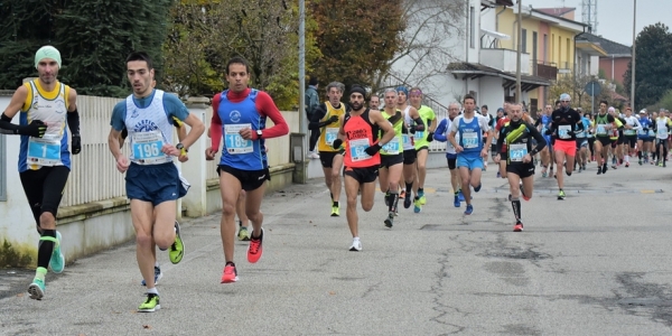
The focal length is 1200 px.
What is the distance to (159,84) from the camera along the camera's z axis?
17.1m

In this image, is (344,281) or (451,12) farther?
(451,12)

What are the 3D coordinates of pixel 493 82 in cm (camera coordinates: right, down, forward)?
(715, -389, 5462)

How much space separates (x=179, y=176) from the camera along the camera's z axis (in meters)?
9.46

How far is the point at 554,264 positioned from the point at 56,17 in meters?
6.96

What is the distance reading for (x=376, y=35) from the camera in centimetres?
3531

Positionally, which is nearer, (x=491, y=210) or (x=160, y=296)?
(x=160, y=296)

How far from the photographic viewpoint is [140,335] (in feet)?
25.8

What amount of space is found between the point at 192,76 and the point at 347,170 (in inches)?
443

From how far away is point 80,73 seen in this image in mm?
15062

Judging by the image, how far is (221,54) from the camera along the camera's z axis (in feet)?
80.7

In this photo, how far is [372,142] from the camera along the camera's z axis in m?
13.7

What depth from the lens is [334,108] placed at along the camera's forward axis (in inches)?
698

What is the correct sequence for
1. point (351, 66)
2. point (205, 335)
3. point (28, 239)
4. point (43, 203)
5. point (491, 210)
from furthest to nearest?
point (351, 66) > point (491, 210) > point (28, 239) > point (43, 203) > point (205, 335)

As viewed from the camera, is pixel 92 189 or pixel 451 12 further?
pixel 451 12

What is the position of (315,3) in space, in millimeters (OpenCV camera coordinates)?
(-600, -4752, 34812)

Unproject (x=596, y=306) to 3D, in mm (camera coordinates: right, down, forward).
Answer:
(2006, 1065, 9258)

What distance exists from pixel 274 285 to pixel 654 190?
1481 cm

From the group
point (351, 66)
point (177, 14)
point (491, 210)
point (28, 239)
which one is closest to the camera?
point (28, 239)

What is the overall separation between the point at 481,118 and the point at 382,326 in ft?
35.1

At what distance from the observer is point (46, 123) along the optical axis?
9.62 metres

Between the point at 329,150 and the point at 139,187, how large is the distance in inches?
339

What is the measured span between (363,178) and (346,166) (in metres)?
0.24
